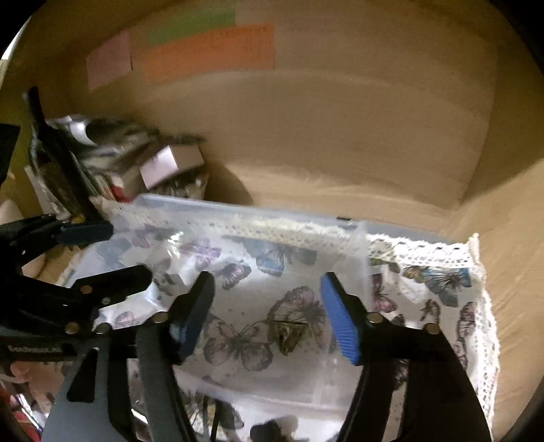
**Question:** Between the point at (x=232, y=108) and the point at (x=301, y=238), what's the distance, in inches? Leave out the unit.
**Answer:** 7.8

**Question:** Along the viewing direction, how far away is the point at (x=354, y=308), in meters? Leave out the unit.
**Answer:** 0.085

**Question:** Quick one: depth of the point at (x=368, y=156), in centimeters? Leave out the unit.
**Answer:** 25.0

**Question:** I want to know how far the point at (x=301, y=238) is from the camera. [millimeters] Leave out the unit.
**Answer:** 265

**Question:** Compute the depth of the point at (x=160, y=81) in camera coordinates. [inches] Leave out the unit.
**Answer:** 9.2

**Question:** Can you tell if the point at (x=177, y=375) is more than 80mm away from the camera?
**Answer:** yes

